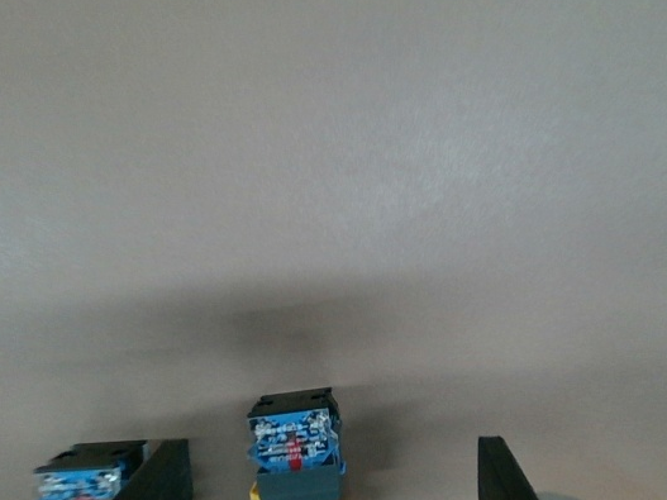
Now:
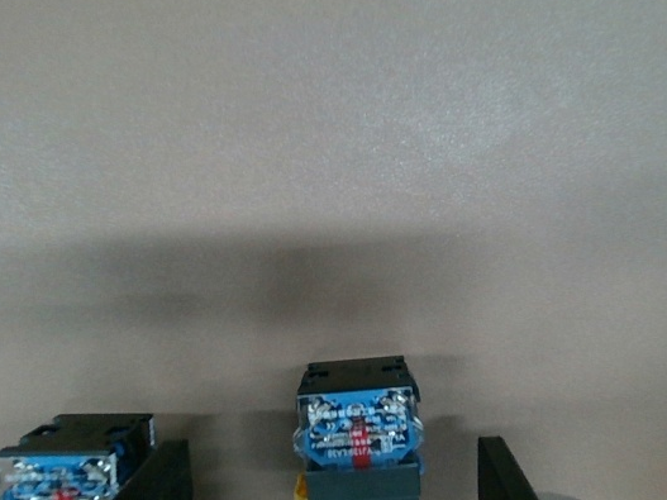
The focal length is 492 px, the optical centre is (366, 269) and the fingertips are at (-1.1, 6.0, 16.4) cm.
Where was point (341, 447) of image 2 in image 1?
[280, 455]
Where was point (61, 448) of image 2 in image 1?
[79, 465]
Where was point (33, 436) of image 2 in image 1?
[57, 459]
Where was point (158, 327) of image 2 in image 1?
[147, 373]
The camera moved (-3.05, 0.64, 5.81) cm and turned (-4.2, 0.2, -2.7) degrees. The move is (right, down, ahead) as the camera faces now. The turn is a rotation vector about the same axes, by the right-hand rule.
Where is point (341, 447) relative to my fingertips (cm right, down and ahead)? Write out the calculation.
Same point in image 1: (280, 455)
Lens distortion: small
Without the rotation = (280, 455) rotated by (4.2, -0.2, 2.7) degrees = (273, 411)
Parallax in x = 273 - 341 = -68 px
Pixels from centre = 273 - 366 = -93 px
Depth = (focal length * move right - pixels from centre * move ahead) / parallax = (492 * (-3.05) - (-93) * 5.81) / (-68) = (-1500.6 - (-540.33)) / (-68) = -960.27 / (-68) = 14.1 cm
Right of the camera = (x - centre x) * depth / focal length = (341 - 366) * 14.1 / 492 = -0.7 cm
Down from the camera = (y - centre y) * depth / focal length = (447 - 269) * 14.1 / 492 = 5.1 cm
From the fingertips = (right, down, depth) - fingertips = (-0.7, 5.1, 14.1) - (-1.1, 6.0, 16.4) = (0.4, -0.9, -2.3) cm
Between the fingers? maybe
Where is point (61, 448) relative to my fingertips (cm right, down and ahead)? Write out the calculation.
Same point in image 1: (79, 465)
Lens distortion: small
Without the rotation = (79, 465) rotated by (4.2, -0.2, 2.7) degrees = (76, 411)
Parallax in y = 411 - 448 = -37 px
Pixels from centre = 411 - 269 = 142 px
Depth = (focal length * move down - pixels from centre * move ahead) / parallax = (492 * 0.64 - 142 * 5.81) / (-37) = (314.88 - 825.02) / (-37) = -510.14 / (-37) = 13.8 cm
Right of the camera: about -8.7 cm
Down from the camera: about 5.1 cm
From the fingertips = (right, down, depth) - fingertips = (-8.7, 5.1, 13.8) - (-1.1, 6.0, 16.4) = (-7.6, -0.9, -2.6) cm
Between the fingers? no
